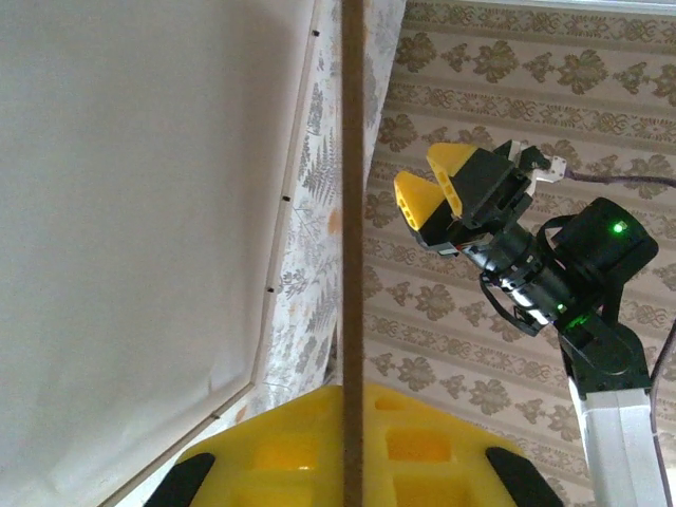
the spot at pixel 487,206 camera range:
33.5 cm.
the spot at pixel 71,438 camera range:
22.8 cm.
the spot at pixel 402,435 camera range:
7.1 cm.
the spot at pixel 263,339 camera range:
44.0 cm.
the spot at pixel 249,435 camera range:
6.9 cm.
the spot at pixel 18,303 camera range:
18.1 cm.
